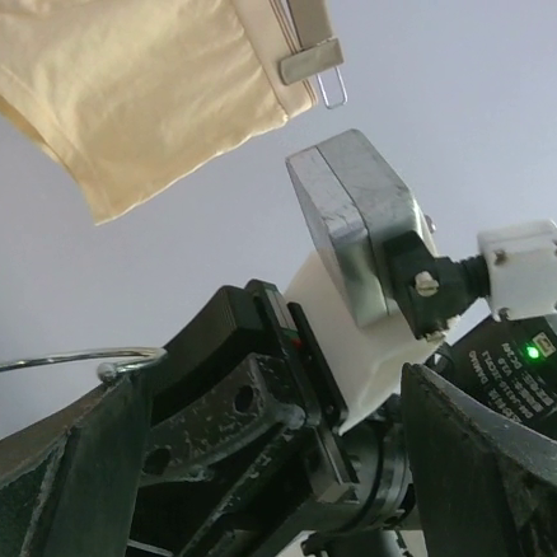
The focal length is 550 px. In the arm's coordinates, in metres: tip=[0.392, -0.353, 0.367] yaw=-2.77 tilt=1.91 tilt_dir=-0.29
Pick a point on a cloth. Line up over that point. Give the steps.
Cloth: at (132, 82)
Where the gripper would land: (274, 376)
Offset right in the picture ≈ -0.231 m
Offset up in the picture ≈ 0.239 m
Picture right, in the arm's axes = (cos(yaw), sin(yaw)) = (cos(-2.77), sin(-2.77)) = (-0.932, -0.363)
Picture up, in the arm's axes = (-sin(yaw), cos(yaw)) = (0.363, -0.932)
Move = offset right * picture right + offset up * picture up = -0.231 * (-0.932, -0.363) + 0.239 * (0.363, -0.932) = (0.302, -0.139) m
New position = tip + move = (0.392, -0.353) + (0.302, -0.139) = (0.694, -0.492) m
Length of the move = sqrt(0.302^2 + (-0.139)^2) = 0.332 m
Lined up before moving (within 0.02 m)? 0.332 >= 0.02, so no
